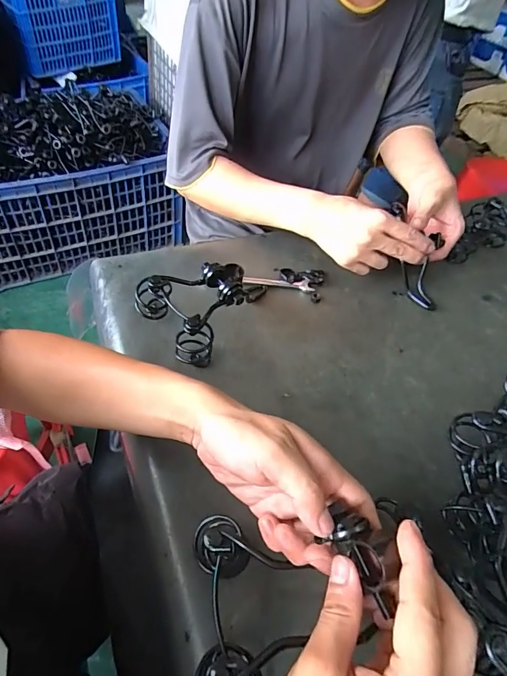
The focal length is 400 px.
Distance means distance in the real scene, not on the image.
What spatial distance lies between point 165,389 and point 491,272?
0.590m

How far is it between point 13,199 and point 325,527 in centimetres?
136.1

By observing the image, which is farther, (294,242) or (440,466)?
(294,242)

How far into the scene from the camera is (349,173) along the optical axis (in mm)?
802

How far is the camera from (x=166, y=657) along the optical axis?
0.373m

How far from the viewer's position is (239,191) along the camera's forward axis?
59.6 cm

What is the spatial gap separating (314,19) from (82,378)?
587 mm

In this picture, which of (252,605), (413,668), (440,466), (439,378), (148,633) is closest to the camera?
(413,668)

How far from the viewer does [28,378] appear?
0.351 meters

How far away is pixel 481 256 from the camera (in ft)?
2.347

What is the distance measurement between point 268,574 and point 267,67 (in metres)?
0.686

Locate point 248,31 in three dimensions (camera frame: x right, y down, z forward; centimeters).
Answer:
(-1.0, -44.2, 58.8)

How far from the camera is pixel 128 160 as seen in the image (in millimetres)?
1285

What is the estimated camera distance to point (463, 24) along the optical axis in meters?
1.106

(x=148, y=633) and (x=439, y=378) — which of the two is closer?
(x=148, y=633)

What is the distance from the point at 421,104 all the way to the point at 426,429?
0.594 meters

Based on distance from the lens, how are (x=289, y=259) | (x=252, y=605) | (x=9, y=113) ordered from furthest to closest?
(x=9, y=113) → (x=289, y=259) → (x=252, y=605)

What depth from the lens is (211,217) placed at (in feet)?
2.726

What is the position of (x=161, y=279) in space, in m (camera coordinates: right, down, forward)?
(-0.113, -0.071, 0.479)

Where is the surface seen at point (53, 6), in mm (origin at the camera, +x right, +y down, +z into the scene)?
(-819, -1348, 1568)

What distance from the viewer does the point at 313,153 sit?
756mm

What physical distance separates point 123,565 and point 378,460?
295mm

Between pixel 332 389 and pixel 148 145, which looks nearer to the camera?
pixel 332 389
